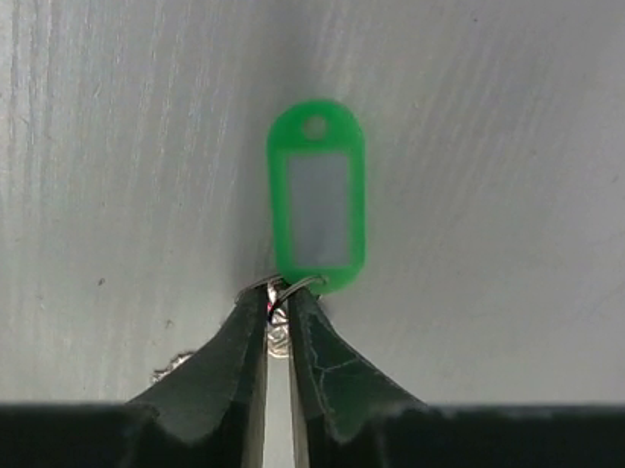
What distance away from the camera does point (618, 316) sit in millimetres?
177

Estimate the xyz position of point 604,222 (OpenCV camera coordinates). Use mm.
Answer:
(77, -3, 159)

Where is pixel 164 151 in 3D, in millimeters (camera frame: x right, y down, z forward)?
(-33, -18, 130)

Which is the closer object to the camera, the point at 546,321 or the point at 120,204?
the point at 120,204

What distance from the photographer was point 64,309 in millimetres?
146

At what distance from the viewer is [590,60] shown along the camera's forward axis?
0.445 ft

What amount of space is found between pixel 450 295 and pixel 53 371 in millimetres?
108

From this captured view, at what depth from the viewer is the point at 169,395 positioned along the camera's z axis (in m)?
0.08

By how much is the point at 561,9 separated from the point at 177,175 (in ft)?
0.30

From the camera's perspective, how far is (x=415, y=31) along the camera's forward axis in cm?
12.6

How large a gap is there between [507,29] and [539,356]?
99mm

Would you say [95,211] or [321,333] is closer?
[321,333]

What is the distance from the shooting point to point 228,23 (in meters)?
0.12

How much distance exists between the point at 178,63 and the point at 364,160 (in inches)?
1.85

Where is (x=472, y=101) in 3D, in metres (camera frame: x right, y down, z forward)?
(0.036, -0.030, 0.136)

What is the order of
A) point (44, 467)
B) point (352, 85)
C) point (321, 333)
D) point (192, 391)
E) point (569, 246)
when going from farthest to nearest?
point (569, 246) → point (352, 85) → point (321, 333) → point (192, 391) → point (44, 467)

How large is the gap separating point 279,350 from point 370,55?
3.13 inches

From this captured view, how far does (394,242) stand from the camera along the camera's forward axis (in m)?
0.15

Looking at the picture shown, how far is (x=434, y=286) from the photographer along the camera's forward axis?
16.0 centimetres

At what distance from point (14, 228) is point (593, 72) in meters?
0.14

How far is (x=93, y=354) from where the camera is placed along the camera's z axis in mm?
154

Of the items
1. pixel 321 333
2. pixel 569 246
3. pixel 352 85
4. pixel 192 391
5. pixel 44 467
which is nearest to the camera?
pixel 44 467

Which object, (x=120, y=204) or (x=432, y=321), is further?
(x=432, y=321)
